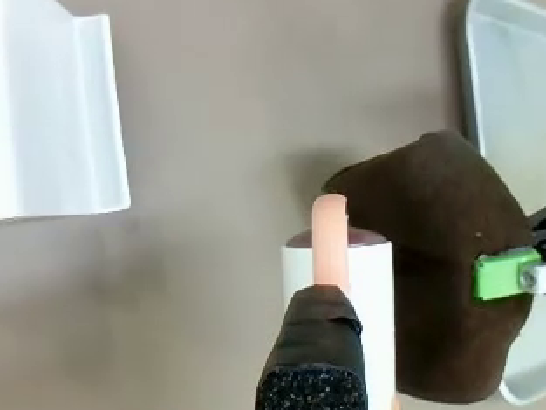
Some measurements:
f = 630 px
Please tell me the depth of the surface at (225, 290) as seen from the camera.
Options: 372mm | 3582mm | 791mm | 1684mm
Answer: 372mm
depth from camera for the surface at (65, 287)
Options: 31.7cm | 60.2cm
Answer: 31.7cm
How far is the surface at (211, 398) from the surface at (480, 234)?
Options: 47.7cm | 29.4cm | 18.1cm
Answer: 18.1cm
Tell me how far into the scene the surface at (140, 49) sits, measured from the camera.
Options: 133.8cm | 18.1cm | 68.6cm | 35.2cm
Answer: 35.2cm
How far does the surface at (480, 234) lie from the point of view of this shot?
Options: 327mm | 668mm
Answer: 327mm
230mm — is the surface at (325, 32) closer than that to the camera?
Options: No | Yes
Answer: No
